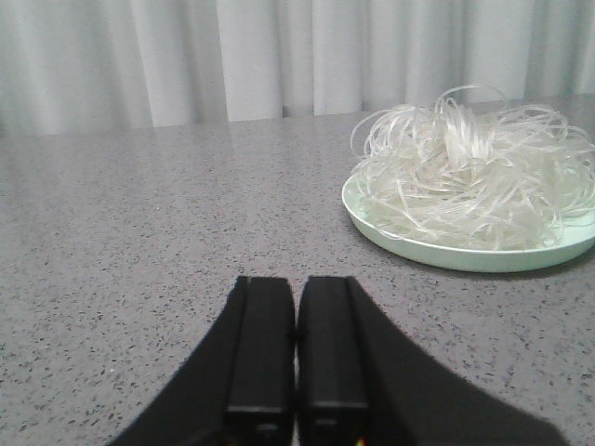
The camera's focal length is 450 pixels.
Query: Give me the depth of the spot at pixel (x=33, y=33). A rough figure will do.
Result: approx. 65 cm
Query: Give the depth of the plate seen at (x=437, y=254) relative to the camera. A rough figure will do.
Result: approx. 27 cm
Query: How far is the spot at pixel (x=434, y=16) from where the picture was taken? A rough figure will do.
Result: approx. 65 cm
